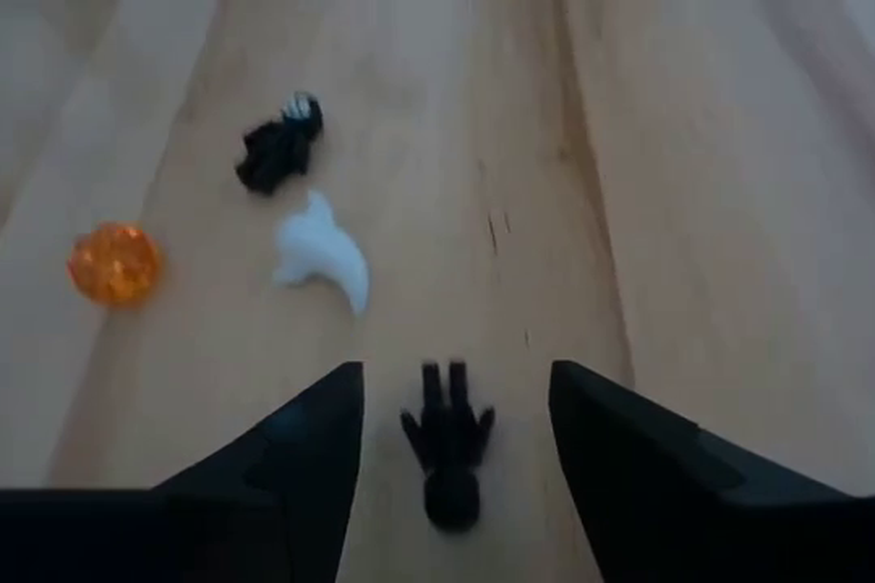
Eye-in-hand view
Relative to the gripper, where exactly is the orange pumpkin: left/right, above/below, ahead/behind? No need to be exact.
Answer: 92 millimeters left; 12 millimeters up; 45 millimeters forward
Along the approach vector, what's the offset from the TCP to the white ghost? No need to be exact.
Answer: 44 millimeters
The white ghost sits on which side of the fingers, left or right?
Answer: left
